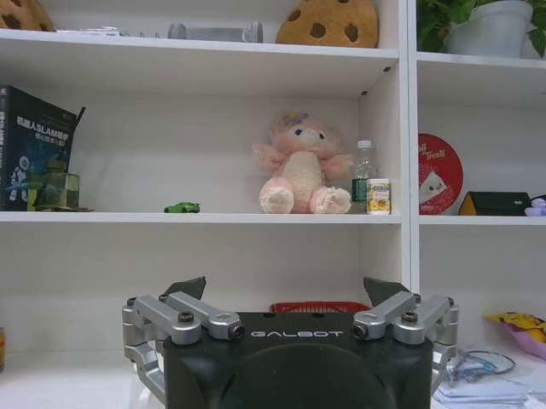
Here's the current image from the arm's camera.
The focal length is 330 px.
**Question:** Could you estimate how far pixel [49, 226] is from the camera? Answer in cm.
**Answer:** 84.0 cm

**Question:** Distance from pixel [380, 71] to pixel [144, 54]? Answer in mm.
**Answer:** 513 mm

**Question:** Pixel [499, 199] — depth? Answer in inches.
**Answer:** 33.9 in

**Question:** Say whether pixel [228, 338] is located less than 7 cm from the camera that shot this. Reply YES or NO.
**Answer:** NO

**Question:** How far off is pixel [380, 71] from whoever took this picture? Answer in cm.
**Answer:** 75.2 cm

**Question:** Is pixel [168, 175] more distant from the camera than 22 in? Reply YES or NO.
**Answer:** YES

